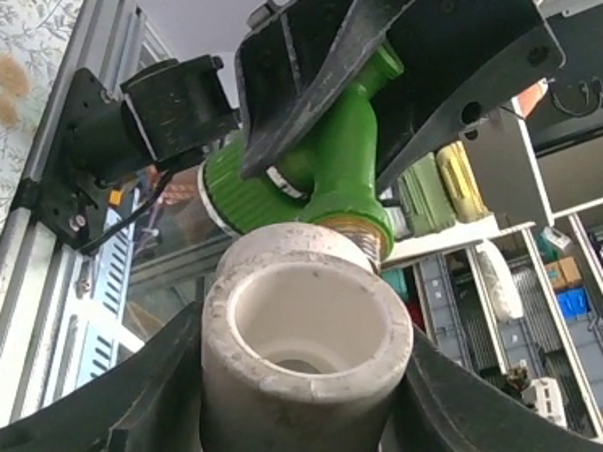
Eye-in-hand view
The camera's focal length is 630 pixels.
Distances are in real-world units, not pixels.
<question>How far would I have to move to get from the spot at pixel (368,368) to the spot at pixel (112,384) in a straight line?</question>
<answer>about 0.038 meters</answer>
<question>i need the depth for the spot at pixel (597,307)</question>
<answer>about 4.018 meters</answer>
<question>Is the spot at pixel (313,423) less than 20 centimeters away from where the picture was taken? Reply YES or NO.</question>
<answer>YES</answer>
